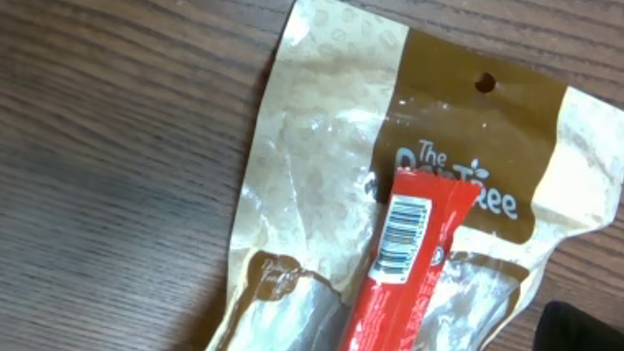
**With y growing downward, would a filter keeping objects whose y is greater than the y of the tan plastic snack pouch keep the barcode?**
Yes.

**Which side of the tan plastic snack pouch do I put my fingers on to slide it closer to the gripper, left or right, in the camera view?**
Right.

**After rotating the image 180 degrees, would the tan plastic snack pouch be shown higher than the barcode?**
No.

